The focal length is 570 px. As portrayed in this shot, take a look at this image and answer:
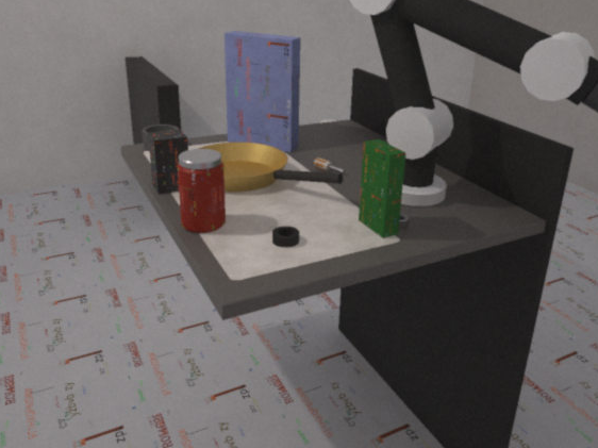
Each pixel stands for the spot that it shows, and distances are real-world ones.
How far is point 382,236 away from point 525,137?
40.1 cm

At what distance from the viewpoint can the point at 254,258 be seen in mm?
1022

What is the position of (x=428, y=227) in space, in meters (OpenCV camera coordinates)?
(0.262, 0.007, 1.142)

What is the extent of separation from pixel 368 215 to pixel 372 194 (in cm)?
5.0

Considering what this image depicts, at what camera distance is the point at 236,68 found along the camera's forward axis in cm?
148.6

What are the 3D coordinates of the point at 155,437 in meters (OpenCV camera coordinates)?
(-0.418, 0.627, 1.752)

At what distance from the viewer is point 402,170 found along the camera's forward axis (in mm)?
1047

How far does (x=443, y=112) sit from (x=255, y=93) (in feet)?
1.725

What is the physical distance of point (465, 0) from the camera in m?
1.047

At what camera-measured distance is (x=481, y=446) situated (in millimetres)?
1543

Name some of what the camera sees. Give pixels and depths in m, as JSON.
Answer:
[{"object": "box", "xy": [166, 159], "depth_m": 1.235}, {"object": "pan", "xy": [261, 163], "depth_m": 1.435}, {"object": "jar", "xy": [201, 191], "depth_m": 1.059}]

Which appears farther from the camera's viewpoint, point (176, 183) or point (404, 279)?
point (404, 279)

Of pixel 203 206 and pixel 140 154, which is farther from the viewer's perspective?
pixel 140 154

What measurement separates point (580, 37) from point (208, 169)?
2.382ft

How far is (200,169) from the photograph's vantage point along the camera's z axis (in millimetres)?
1045

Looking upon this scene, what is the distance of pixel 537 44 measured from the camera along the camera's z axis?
37.49 inches

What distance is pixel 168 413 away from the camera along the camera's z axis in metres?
1.837
